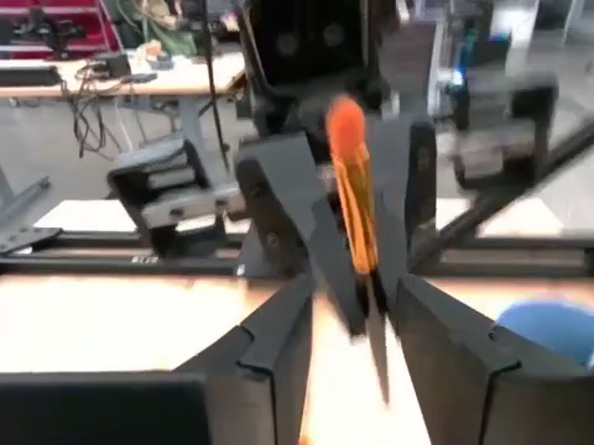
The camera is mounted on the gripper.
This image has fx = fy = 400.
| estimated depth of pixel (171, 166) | 0.17 meters |
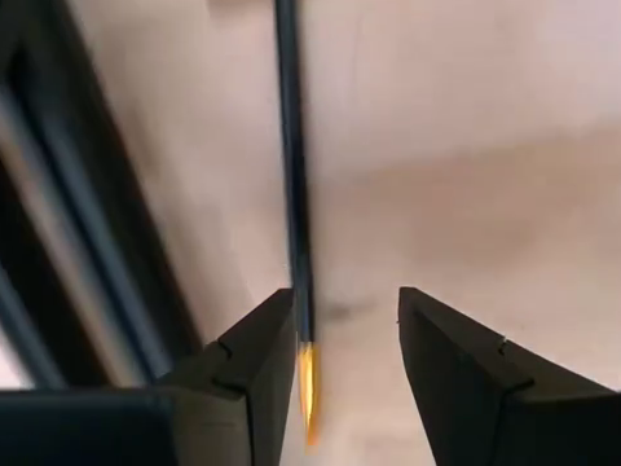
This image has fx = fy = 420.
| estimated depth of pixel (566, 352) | 0.11 meters |
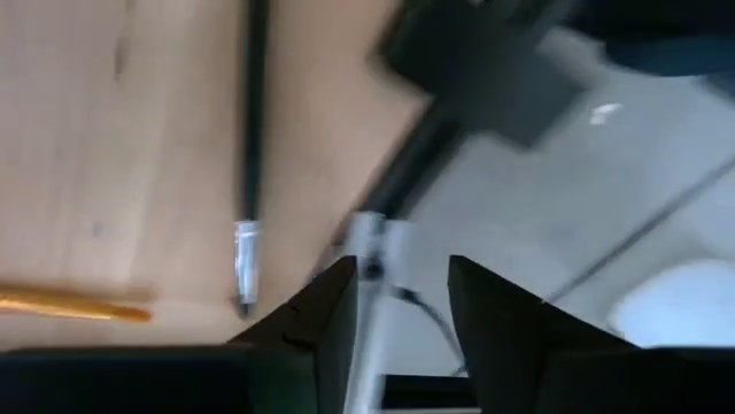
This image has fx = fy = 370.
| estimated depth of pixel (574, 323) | 0.06 meters |
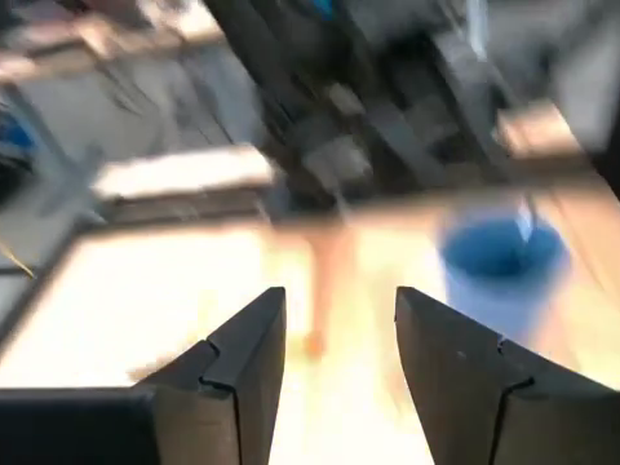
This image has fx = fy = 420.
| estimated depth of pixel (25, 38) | 2.01 meters |
